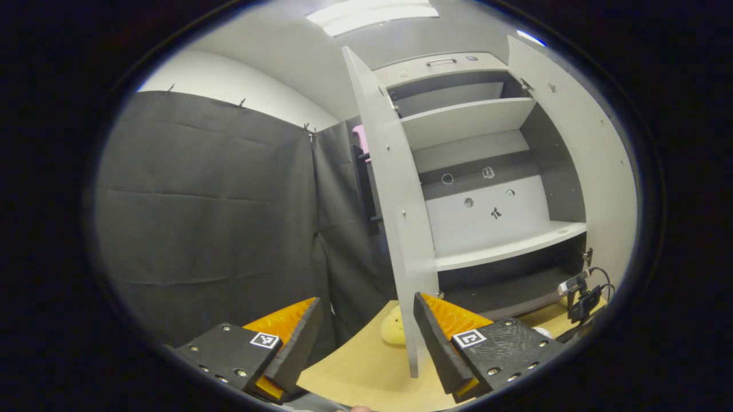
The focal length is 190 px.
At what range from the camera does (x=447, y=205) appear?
69.9cm

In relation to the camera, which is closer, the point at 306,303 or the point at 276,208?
the point at 306,303

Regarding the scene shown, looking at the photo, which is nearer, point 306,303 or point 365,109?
point 306,303

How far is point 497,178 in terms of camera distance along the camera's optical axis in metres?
0.614

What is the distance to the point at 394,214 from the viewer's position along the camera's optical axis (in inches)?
8.40

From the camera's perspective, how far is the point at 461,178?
0.682m

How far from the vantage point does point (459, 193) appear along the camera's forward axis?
2.240ft

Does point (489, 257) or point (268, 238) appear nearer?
point (489, 257)

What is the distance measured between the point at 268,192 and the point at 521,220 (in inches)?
47.67

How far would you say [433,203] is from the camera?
2.379 ft

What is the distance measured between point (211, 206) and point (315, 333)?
2.658ft

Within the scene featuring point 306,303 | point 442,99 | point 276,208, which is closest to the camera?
point 306,303

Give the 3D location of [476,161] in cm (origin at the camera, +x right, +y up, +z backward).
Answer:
(47.1, 22.8, -65.4)

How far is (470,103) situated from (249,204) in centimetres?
104.6

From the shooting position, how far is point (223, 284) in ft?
1.748

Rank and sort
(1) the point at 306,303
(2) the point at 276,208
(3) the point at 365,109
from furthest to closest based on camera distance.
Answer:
1. (2) the point at 276,208
2. (3) the point at 365,109
3. (1) the point at 306,303

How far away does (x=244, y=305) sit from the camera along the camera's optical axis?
572mm

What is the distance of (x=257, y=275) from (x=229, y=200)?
41.8 centimetres

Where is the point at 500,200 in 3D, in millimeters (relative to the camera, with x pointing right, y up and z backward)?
(543, 36, -597)

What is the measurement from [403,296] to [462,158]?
0.711 m

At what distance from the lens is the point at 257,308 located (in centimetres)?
61.5

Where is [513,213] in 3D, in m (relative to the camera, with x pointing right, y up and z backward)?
(0.594, -0.022, -0.564)

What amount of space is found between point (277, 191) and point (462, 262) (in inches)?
37.21
